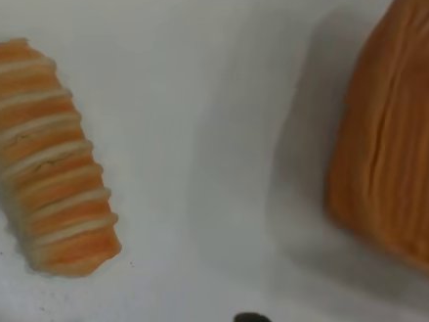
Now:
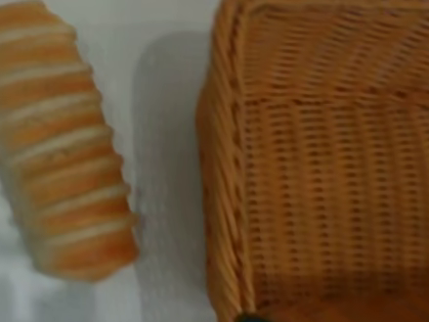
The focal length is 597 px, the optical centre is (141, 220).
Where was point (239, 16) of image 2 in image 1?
moved
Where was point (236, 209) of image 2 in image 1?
moved
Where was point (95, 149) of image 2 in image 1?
[75, 160]
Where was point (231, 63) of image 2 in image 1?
moved
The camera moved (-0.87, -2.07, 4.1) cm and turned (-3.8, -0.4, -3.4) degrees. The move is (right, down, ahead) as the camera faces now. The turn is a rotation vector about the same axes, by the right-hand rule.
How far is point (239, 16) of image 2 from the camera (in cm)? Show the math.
In image 1: it moved, so can't triangulate
Depth ≈ 24.7 cm
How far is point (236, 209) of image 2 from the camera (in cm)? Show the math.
In image 1: it moved, so can't triangulate
Depth ≈ 23.7 cm
